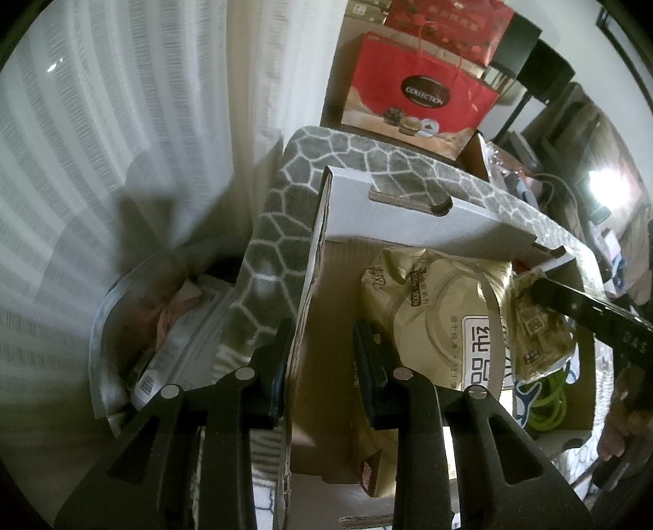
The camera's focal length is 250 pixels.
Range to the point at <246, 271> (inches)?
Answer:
Around 6.5 inches
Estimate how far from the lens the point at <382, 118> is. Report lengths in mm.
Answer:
Around 513 millimetres
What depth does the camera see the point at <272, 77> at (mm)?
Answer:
Around 188 millimetres
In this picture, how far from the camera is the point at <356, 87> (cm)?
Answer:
Around 44.5 centimetres
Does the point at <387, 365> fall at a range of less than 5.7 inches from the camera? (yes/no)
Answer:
Yes
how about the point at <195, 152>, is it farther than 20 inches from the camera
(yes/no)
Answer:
No
